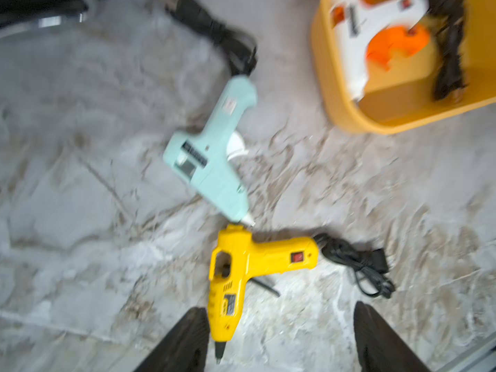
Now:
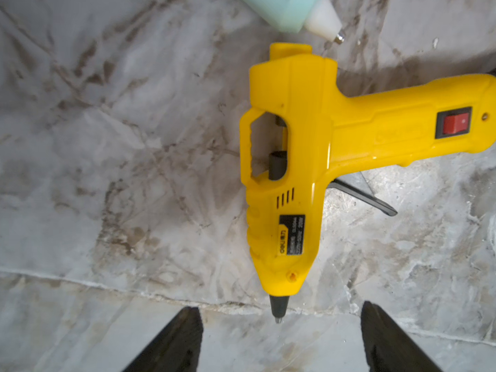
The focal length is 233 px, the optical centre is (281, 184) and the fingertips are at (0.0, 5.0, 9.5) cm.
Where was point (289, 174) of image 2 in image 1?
[231, 275]
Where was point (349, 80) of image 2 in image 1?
[260, 235]
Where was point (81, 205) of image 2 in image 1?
[120, 287]
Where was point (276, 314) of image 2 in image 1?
[217, 356]
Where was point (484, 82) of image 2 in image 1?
[307, 242]
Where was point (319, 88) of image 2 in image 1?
[244, 242]
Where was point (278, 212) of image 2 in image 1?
[224, 293]
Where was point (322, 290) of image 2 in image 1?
[246, 345]
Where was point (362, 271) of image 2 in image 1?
[269, 332]
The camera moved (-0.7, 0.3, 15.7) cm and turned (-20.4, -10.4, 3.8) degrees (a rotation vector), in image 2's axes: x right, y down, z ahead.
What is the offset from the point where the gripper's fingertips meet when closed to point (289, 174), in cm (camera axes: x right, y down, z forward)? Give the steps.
In image 1: (231, 275)
Lens distortion: small, but non-square pixels can throw off triangulation
Estimated depth ~ 9.7 cm
Right of the camera = (x - centre x) * depth / focal length = (289 - 281) * 9.7 / 233 = 0.3 cm
Down from the camera = (y - centre y) * depth / focal length = (174 - 184) * 9.7 / 233 = -0.4 cm
From the fingertips = (right, down, depth) - fingertips = (0.3, -0.4, 9.7) - (0.0, 5.0, 9.5) = (0.3, -5.4, 0.2) cm
Between the fingers? no
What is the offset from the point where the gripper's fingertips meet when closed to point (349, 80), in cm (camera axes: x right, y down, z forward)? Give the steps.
In image 1: (260, 235)
Lens distortion: small, but non-square pixels can throw off triangulation
Estimated depth ~ 11.2 cm
Right of the camera ~ 3.2 cm
Down from the camera ~ -4.7 cm
From the fingertips = (right, down, depth) - fingertips = (3.2, -4.7, 11.2) - (0.0, 5.0, 9.5) = (3.2, -9.7, 1.7) cm
Between the fingers? no
